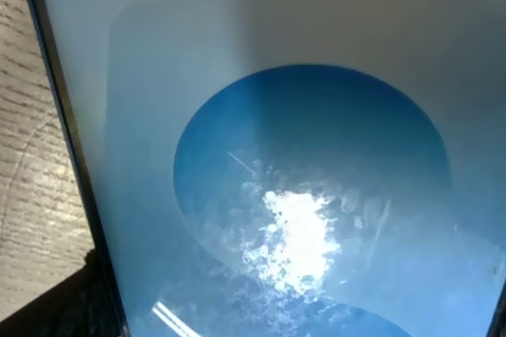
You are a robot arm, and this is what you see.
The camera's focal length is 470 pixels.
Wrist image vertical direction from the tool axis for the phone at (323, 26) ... Up
